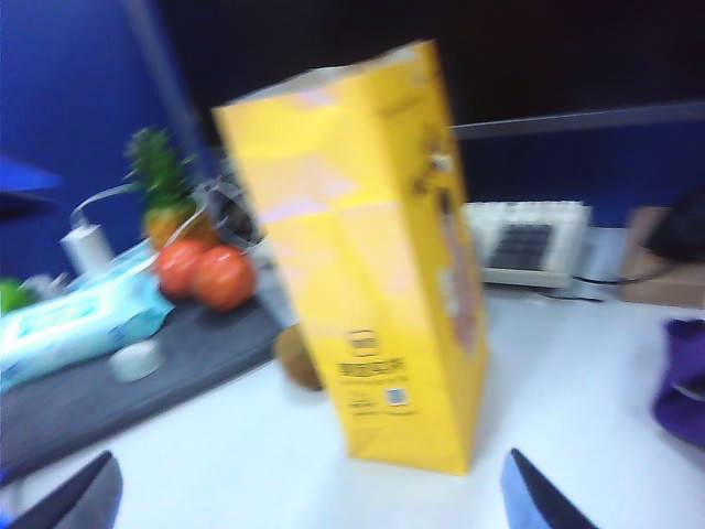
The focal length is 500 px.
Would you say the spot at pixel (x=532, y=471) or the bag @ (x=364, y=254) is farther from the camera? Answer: the bag @ (x=364, y=254)
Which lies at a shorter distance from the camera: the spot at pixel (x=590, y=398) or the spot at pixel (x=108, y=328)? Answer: the spot at pixel (x=590, y=398)
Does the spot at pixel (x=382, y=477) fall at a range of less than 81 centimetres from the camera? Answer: yep
